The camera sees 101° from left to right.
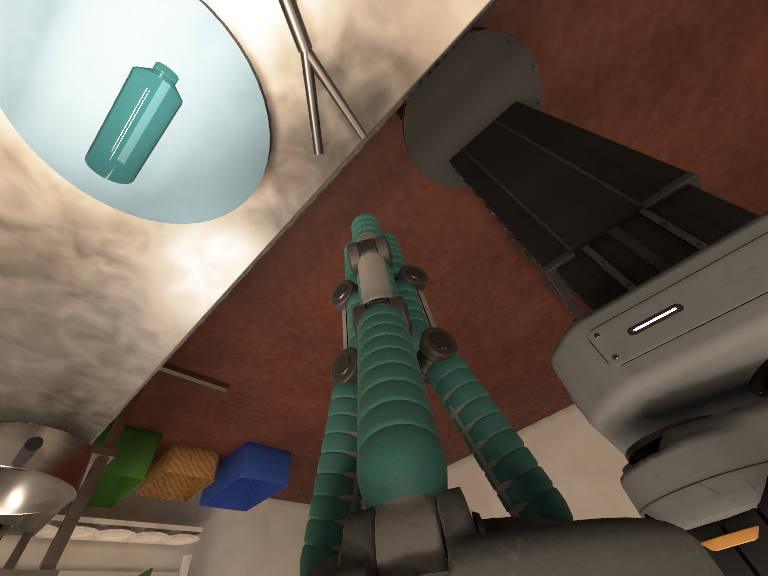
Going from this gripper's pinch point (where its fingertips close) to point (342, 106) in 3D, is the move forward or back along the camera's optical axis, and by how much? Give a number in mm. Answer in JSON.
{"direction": "forward", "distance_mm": 192}

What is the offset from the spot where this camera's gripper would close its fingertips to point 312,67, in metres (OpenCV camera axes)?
(-0.069, -0.214, 0.165)

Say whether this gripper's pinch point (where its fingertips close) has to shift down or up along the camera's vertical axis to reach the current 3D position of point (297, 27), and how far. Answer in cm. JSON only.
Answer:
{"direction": "up", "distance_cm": 23.6}

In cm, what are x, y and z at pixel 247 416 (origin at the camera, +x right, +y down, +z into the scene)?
(-98.2, 92.5, 229.0)

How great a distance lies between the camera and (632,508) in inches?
90.92

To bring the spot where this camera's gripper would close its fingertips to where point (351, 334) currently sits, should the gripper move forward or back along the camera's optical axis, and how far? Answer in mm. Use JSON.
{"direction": "back", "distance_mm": 44}

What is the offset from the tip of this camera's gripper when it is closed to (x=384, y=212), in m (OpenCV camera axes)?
(0.009, -0.315, 1.243)

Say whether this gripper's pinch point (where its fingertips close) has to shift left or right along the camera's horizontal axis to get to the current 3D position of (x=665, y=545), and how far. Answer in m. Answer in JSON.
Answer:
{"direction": "right", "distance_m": 0.044}

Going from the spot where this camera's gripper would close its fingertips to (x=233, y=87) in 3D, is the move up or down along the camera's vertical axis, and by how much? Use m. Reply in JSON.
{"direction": "up", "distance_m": 0.192}

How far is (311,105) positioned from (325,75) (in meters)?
0.03

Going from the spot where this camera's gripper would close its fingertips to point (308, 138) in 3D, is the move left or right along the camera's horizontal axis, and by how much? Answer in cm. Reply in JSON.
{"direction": "left", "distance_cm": 8.6}

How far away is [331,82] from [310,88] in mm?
24

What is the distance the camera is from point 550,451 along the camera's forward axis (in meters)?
2.84

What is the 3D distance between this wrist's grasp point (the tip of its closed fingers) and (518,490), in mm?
124

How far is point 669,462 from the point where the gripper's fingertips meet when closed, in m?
0.25

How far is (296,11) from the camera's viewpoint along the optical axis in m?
0.31

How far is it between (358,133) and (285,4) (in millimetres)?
134

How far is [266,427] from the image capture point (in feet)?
7.94

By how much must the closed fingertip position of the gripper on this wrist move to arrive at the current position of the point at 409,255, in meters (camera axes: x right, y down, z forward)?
(0.134, -0.141, 1.412)

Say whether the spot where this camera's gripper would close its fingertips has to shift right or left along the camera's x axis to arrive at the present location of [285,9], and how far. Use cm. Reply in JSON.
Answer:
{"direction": "left", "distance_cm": 8.8}
